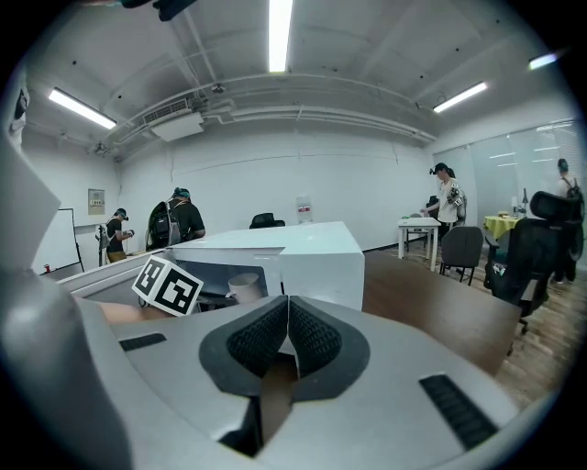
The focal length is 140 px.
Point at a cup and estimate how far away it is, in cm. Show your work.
Pixel: (244, 287)
Endpoints: (230, 291), (258, 284)
Apparent span = √((258 - 230)² + (291 - 284)²) = 29 px
Actual span ≈ 7.0 cm
Distance from the camera = focal length × actual span / apparent span = 140 × 7.0 / 29 = 33.8 cm
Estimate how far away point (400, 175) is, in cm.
271.8
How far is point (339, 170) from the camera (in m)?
2.540
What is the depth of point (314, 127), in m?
2.401
